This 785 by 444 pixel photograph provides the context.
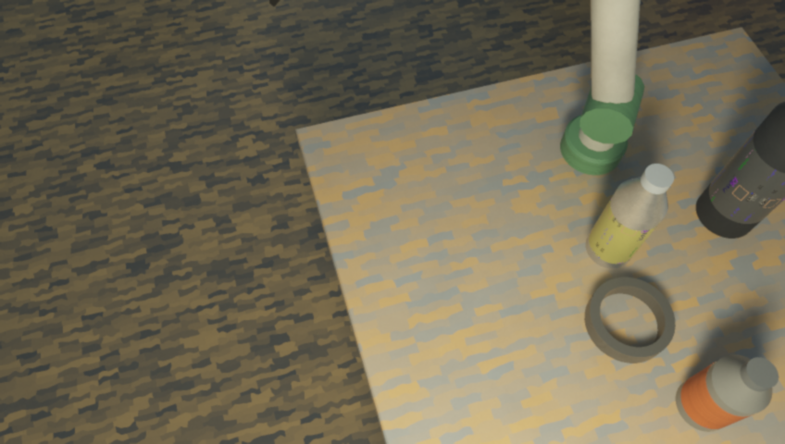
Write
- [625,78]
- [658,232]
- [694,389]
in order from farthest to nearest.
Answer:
[658,232] > [625,78] > [694,389]

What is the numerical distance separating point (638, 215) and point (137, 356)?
1109 millimetres

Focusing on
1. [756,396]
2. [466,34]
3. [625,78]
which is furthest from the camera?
[466,34]

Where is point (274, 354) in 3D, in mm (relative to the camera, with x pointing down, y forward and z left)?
(289, 1397, 256)

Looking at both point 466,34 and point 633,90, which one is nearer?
point 633,90

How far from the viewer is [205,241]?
1.526 meters

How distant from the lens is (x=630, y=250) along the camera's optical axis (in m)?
0.765

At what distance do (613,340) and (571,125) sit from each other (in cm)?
30.1

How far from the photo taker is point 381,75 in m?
1.786

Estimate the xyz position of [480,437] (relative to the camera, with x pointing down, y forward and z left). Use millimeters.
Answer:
(237, 708, -97)

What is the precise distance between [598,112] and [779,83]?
38.6cm

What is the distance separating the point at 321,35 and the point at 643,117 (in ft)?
3.777

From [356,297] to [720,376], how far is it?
15.87 inches

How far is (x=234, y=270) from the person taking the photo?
1.492 m

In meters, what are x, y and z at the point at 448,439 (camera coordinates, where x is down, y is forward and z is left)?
(0.239, 0.706, -0.062)

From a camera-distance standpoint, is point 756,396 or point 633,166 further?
point 633,166

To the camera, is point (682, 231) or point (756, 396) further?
point (682, 231)

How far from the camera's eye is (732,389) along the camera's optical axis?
0.634 m

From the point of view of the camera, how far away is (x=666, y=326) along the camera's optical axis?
749 mm

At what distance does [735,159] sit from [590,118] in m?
0.174

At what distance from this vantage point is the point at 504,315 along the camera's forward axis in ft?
2.551

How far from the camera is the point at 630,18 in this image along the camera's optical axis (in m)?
0.678

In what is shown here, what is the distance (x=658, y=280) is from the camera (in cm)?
80.4
